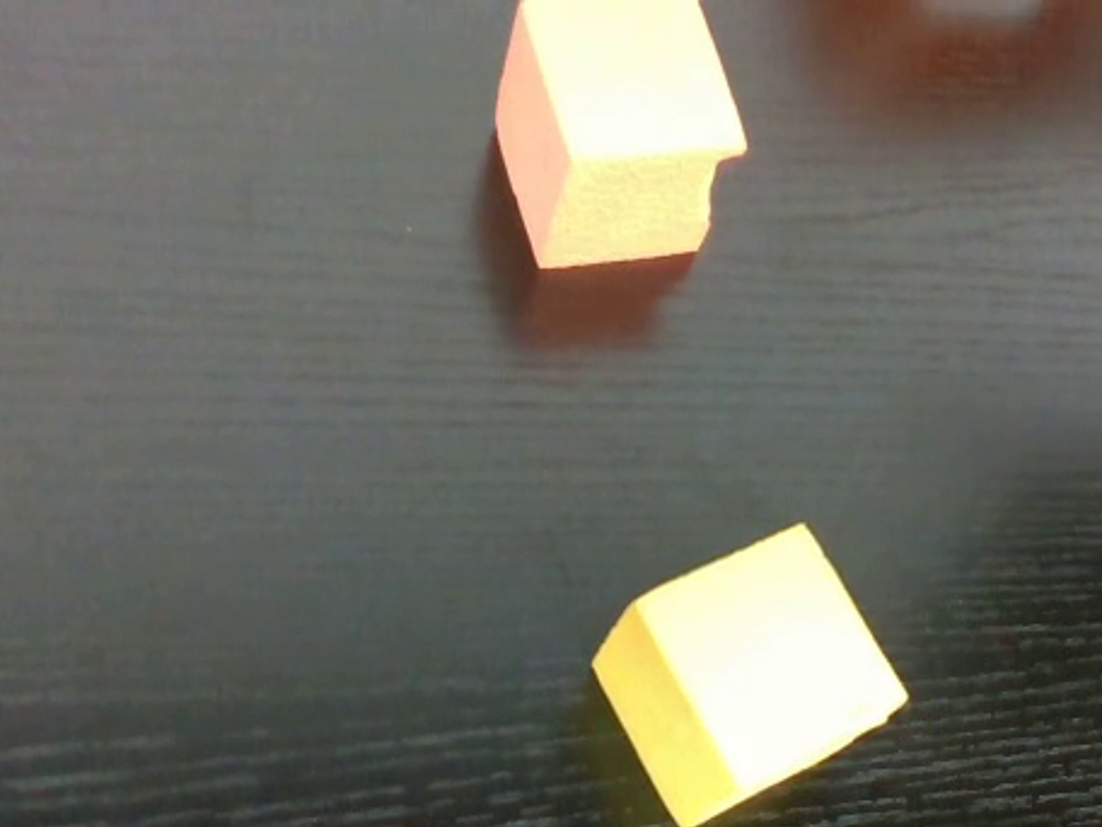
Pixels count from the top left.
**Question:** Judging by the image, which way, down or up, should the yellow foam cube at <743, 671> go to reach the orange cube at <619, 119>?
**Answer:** Up

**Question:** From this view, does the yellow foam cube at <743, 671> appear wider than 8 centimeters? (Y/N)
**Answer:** N

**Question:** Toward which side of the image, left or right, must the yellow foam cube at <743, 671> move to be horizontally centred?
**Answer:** Left

